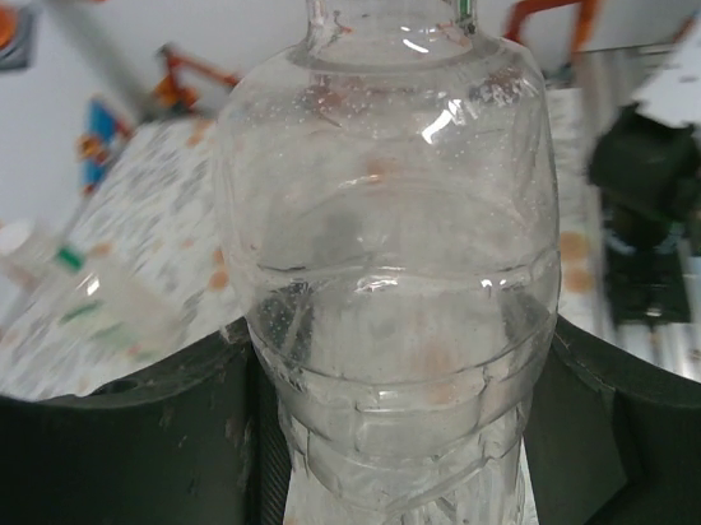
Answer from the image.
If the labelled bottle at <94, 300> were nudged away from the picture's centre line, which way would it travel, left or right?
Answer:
Left.
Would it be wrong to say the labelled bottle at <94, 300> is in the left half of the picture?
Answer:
No.
